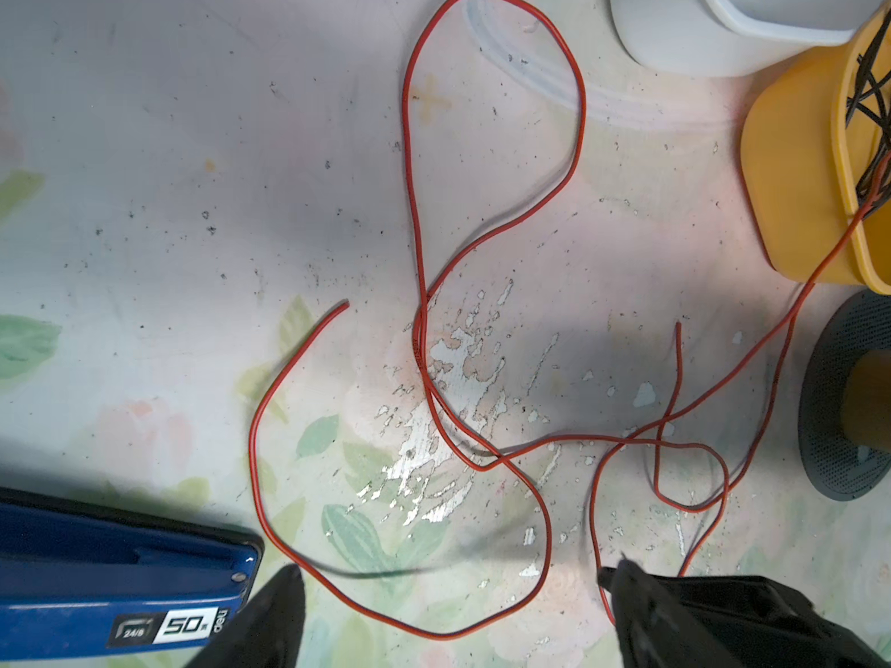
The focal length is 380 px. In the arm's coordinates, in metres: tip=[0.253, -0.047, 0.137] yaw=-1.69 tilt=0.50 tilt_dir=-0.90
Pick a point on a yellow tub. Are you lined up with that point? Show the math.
Yellow tub: at (806, 161)
Where the gripper would land: (366, 427)
Error right in the picture: about 0.266 m
Error up in the picture: about 0.148 m
Picture right, in the arm's axes = (cos(yaw), sin(yaw)) = (cos(-1.69), sin(-1.69)) = (-0.119, -0.993)
Picture up, in the arm's axes = (-sin(yaw), cos(yaw)) = (0.993, -0.119)
Move = error right * picture right + error up * picture up = 0.266 * (-0.119, -0.993) + 0.148 * (0.993, -0.119) = (0.115, -0.282) m
New position = tip + move = (0.253, -0.047) + (0.115, -0.282) = (0.368, -0.329) m
Length of the move = sqrt(0.115^2 + (-0.282)^2) = 0.305 m
Lined up (within 0.02 m)? 0.305 >= 0.02, so no
